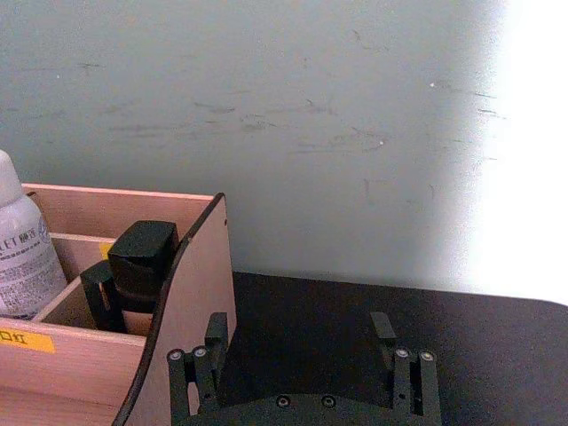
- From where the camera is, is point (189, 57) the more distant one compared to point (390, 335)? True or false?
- True.
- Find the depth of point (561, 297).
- Around 37.1 centimetres.
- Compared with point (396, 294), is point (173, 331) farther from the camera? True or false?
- False.
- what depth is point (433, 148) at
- Around 32.0 centimetres.
